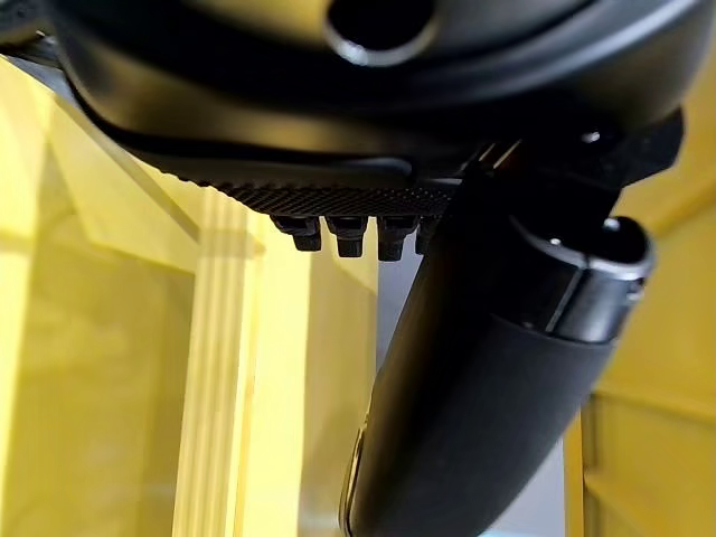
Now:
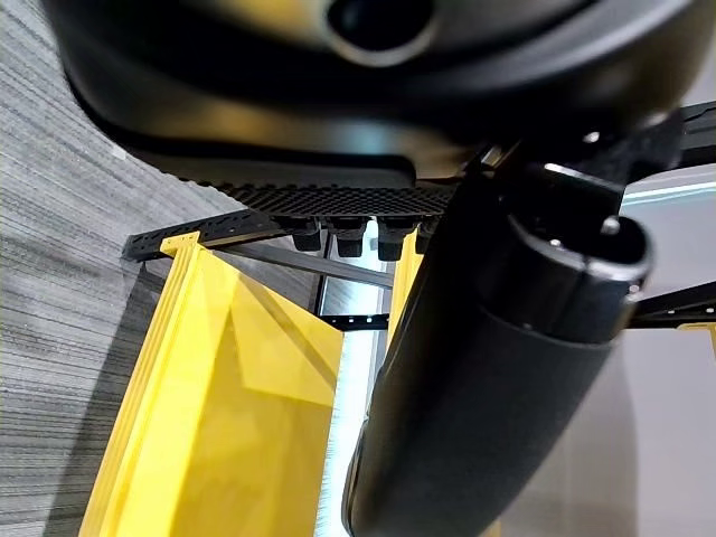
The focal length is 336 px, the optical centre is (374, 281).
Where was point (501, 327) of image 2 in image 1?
on the gripper
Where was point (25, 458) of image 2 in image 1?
out of view
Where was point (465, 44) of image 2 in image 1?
on the gripper
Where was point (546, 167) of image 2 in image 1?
moved
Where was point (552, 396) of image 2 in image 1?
on the gripper
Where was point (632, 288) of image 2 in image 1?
on the gripper
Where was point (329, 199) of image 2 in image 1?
on the gripper
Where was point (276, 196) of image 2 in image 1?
on the gripper
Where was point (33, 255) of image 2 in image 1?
out of view
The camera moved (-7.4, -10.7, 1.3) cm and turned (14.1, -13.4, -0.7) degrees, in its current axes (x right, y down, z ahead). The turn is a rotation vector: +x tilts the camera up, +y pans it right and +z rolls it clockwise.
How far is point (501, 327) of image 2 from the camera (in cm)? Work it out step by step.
Match in image 1: it moves with the camera, so can't triangulate
Estimated depth ≈ 5.5 cm
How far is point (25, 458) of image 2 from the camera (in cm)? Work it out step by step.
Match in image 1: out of view, so can't triangulate
Estimated depth ≈ 45.0 cm
